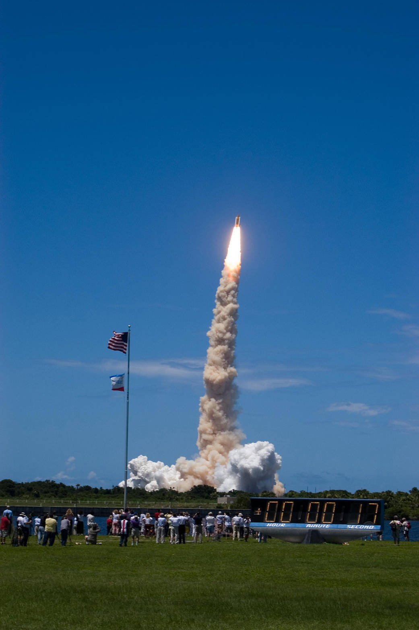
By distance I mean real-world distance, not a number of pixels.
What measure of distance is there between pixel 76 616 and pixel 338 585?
9.57 metres

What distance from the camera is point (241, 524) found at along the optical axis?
47938 mm

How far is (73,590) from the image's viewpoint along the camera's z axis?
22141mm

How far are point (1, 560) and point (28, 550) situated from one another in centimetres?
474

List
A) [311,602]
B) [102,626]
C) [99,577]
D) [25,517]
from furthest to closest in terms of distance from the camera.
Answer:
[25,517]
[99,577]
[311,602]
[102,626]

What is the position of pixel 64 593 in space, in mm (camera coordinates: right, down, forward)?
(-3940, 7590, 21531)

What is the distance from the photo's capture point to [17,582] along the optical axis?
76.9 feet

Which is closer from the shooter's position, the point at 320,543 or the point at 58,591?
the point at 58,591

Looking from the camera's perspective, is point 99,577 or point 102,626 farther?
point 99,577

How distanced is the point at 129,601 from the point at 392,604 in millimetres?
7048

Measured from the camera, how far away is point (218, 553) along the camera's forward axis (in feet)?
116

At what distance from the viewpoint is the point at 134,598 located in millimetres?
21219

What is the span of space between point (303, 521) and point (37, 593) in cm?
2619

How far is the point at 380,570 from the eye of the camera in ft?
96.3

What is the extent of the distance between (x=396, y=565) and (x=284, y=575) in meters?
6.51

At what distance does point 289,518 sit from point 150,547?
1019 centimetres

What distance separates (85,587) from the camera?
2270cm

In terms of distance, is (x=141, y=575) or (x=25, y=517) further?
(x=25, y=517)

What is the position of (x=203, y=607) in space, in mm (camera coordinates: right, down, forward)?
(-165, 7479, 20250)

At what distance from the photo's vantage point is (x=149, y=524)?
47.8 metres

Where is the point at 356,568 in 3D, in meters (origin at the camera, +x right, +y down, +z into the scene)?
(5.50, 9.52, 29.70)

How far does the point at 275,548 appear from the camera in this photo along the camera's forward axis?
39.7 m

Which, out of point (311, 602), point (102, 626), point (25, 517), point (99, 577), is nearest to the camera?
point (102, 626)
